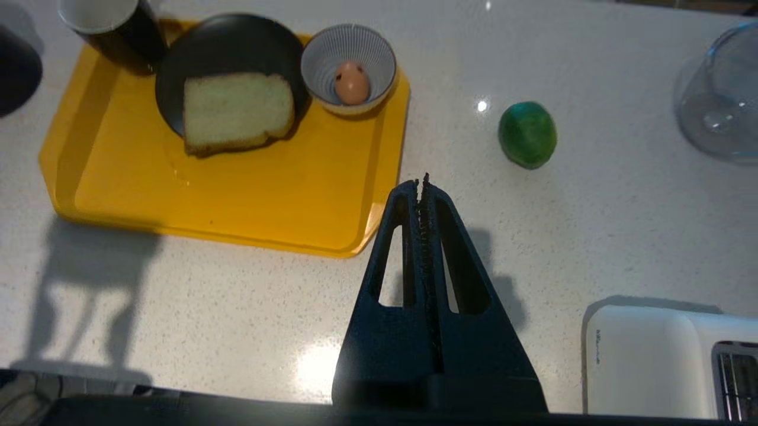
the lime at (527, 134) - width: 6.7 centimetres
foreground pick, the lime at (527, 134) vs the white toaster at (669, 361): the white toaster
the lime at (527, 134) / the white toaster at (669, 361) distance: 26.1 centimetres
